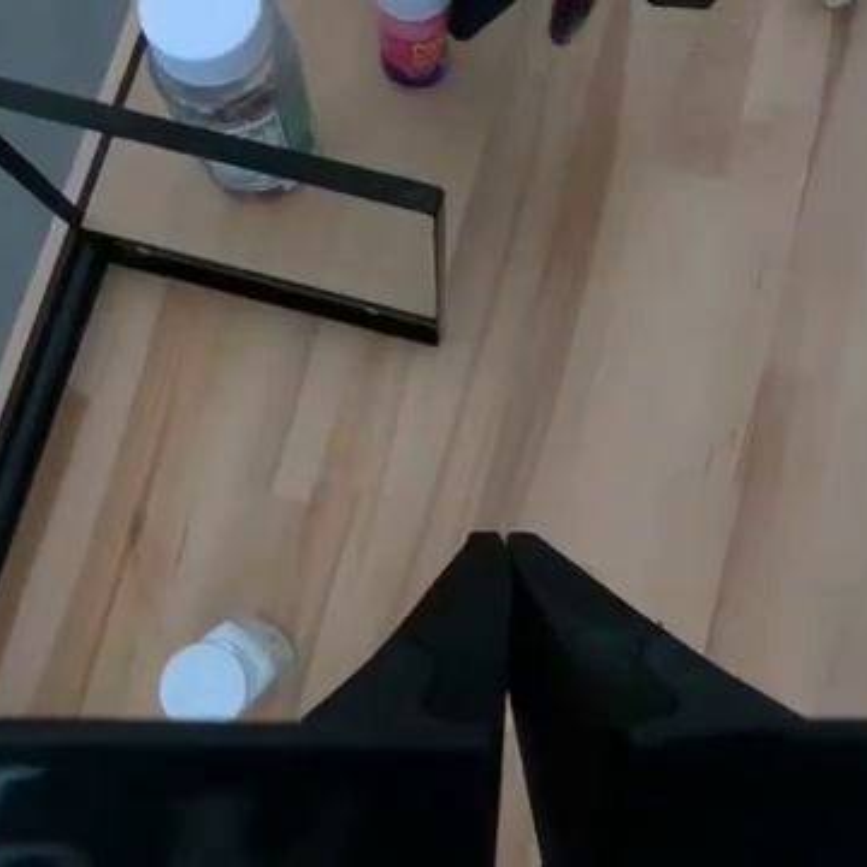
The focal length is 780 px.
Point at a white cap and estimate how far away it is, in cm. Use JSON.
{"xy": [191, 49], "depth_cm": 30.1}
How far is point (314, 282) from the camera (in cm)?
40.5
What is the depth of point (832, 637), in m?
0.425
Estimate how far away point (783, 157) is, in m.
0.465
